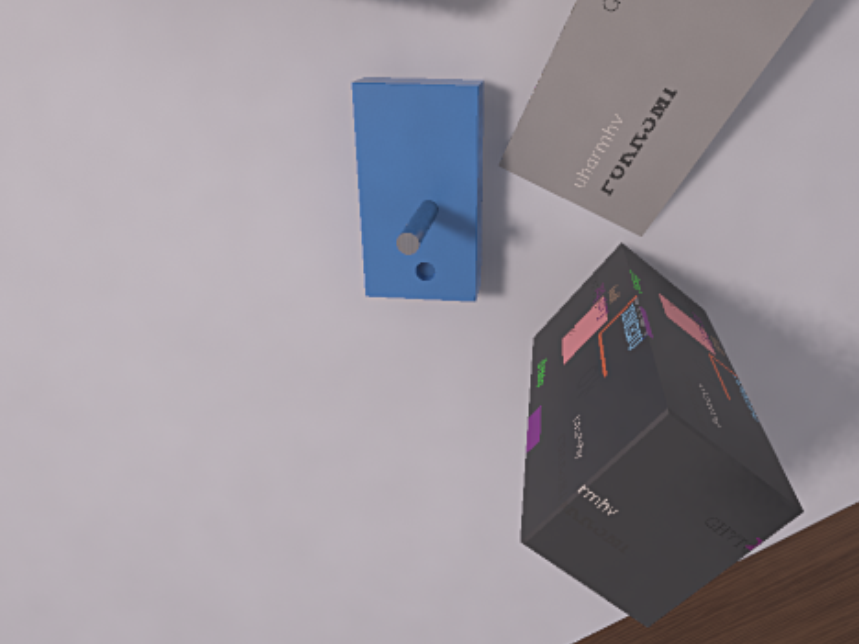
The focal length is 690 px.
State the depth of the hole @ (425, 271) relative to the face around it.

0.2 inches.

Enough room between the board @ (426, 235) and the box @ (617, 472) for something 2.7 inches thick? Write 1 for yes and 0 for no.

0

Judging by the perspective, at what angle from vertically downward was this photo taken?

26 degrees.

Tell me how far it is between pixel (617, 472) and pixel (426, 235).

4.9 inches.

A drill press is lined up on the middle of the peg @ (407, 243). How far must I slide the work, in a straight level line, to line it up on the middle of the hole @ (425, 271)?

0.9 inches.

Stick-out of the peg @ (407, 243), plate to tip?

1.6 inches.

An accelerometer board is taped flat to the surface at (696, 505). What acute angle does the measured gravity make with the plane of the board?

90 degrees.

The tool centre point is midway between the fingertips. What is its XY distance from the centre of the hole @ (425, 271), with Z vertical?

1.7 inches.

